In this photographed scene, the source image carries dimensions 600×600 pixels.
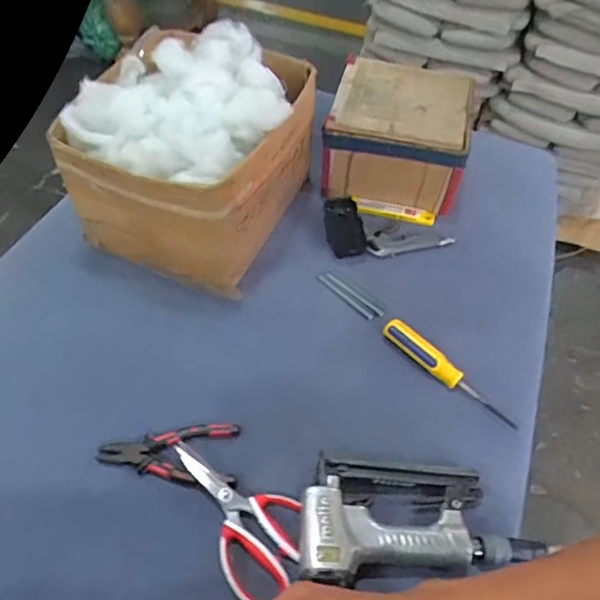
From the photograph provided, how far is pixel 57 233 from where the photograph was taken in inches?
32.64

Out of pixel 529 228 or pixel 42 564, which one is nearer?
pixel 42 564

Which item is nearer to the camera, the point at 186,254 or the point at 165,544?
the point at 165,544

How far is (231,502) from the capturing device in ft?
1.869

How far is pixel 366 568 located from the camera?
1.735ft

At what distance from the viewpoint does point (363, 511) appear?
54.7 centimetres

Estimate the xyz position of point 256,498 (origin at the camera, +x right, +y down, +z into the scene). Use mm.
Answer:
(-46, 211, 574)

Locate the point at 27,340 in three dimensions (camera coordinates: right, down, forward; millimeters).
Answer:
(-363, 54, 719)

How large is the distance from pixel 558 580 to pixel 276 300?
49.9cm

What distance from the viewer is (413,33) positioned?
1545mm

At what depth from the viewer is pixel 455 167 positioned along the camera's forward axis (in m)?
0.802

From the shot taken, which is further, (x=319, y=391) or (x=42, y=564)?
(x=319, y=391)

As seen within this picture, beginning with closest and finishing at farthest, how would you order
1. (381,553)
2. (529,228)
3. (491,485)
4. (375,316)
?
(381,553), (491,485), (375,316), (529,228)

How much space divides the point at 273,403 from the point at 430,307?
0.263 metres

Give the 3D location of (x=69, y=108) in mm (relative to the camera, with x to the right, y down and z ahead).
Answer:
(-286, -237, 667)

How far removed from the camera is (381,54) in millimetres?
1721

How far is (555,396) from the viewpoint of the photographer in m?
1.509

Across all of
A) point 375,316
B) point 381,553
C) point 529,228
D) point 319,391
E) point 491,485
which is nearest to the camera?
point 381,553

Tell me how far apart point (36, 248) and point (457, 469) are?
0.673 meters

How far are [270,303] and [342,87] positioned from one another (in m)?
0.399

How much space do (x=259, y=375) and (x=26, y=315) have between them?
340mm

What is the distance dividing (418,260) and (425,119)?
22.3 cm

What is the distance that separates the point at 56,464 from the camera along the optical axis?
0.612 m
